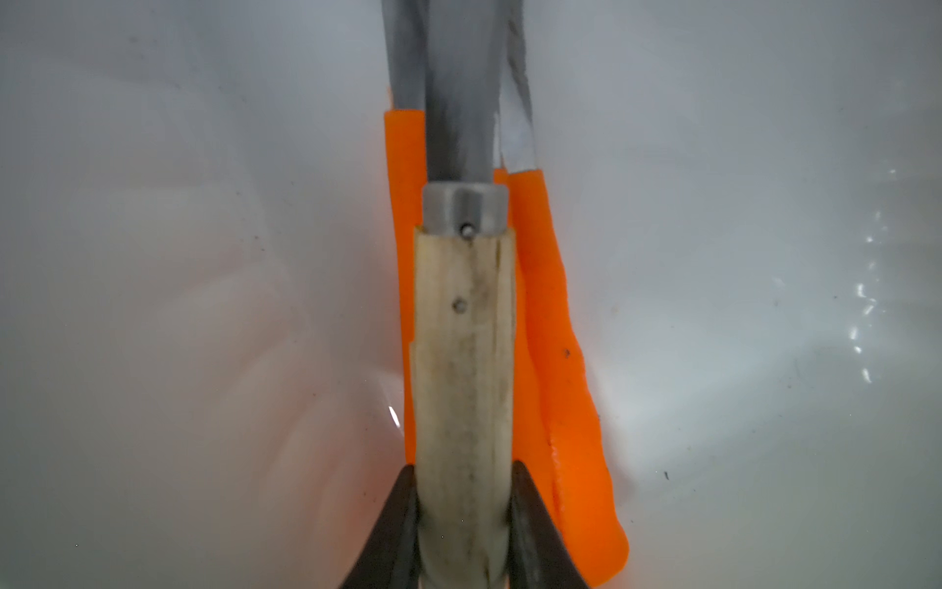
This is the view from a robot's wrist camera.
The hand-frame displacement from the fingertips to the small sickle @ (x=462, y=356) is 0 cm to the left, 5 cm up and 1 cm back.
